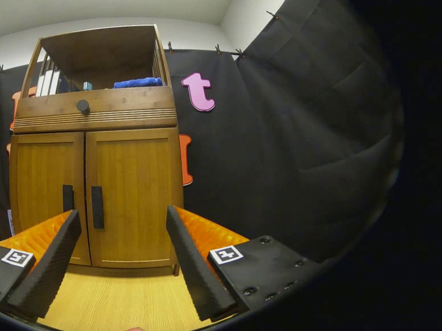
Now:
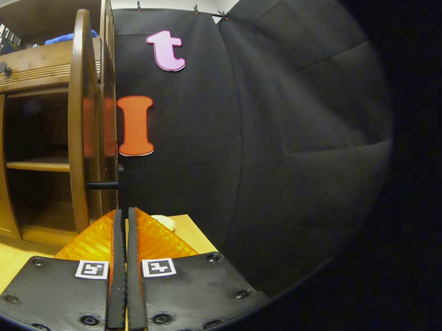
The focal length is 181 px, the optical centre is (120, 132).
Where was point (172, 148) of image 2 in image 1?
[208, 177]
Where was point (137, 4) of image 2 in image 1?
[168, 45]
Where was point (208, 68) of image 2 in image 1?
[233, 106]
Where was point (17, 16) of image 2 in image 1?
[68, 50]
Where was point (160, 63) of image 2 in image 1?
[195, 104]
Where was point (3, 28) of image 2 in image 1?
[49, 59]
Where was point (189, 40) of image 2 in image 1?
[216, 81]
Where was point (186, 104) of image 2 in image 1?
[218, 139]
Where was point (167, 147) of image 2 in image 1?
[203, 176]
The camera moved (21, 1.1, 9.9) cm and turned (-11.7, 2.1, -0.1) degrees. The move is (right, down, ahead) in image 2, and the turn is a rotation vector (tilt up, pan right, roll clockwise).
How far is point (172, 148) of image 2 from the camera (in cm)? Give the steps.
Match in image 1: (208, 177)
Lens distortion: too large to triangulate
Depth by eye ≈ 87.8 cm
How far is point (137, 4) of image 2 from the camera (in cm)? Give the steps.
Match in image 1: (168, 45)
Lens distortion: too large to triangulate
Depth by eye ≈ 96.5 cm
